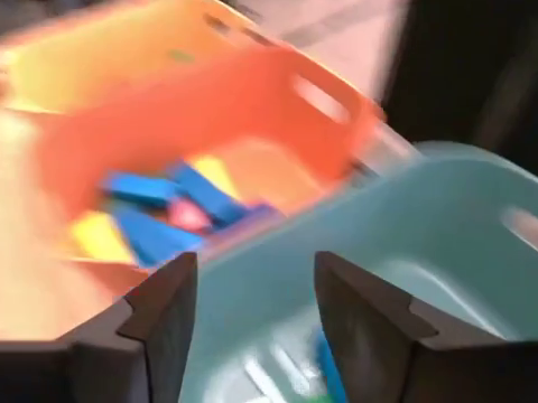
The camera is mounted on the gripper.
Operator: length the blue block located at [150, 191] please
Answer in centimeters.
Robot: 7.9
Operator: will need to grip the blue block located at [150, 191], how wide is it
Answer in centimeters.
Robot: 2.7
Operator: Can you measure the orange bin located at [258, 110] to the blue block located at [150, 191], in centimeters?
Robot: 15.8
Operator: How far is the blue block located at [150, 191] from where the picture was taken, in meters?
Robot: 0.357
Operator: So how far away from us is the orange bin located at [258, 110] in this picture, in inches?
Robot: 16.4
